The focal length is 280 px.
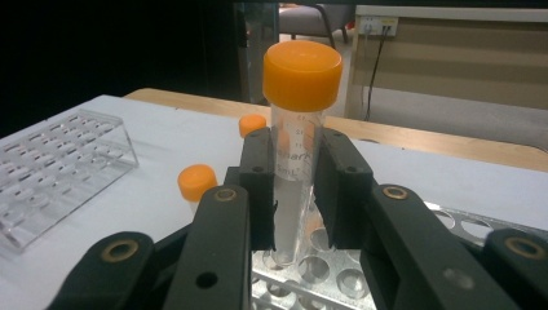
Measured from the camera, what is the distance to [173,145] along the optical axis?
16.72 inches

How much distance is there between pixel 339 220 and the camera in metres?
0.080

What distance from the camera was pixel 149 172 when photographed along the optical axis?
14.67 inches

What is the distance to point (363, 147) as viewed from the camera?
402 mm

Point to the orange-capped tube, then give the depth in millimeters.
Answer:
[297, 149], 83 millimeters

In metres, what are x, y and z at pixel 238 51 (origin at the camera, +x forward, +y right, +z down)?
(1.494, -0.187, -0.553)

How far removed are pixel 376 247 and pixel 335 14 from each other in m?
3.712

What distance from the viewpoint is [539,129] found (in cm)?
171.5

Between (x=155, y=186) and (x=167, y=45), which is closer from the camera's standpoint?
(x=155, y=186)

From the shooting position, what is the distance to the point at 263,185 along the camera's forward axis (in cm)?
7.6

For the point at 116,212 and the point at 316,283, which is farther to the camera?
the point at 116,212

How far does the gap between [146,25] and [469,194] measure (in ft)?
4.003

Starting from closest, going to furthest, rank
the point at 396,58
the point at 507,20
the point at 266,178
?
the point at 266,178
the point at 507,20
the point at 396,58

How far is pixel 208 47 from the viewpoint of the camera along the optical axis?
1417 mm

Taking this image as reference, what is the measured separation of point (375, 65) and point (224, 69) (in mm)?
787

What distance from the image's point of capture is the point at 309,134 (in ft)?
0.262

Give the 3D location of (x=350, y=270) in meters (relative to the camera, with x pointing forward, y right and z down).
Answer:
(0.164, 0.045, 0.068)

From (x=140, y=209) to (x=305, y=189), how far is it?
27.8 cm
